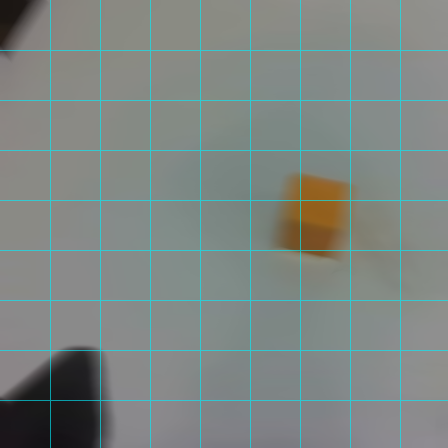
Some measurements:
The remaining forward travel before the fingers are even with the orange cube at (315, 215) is 6.7 in.
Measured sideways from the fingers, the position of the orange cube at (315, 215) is 1.1 in to the right.
